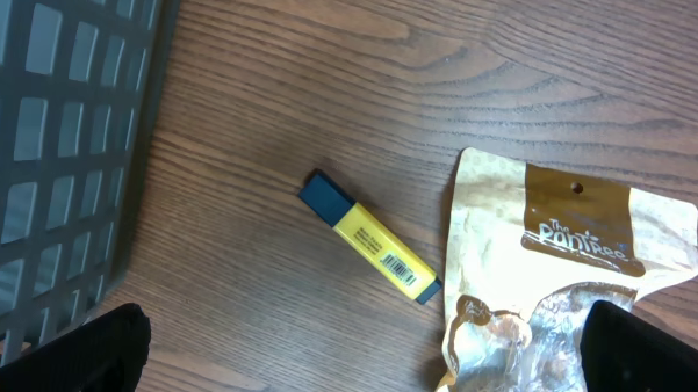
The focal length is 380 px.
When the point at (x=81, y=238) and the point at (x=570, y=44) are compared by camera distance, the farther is the point at (x=570, y=44).
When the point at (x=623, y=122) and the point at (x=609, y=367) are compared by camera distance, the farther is the point at (x=623, y=122).
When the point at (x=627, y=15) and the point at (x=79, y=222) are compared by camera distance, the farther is the point at (x=627, y=15).
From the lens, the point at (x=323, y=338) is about 28 cm away.
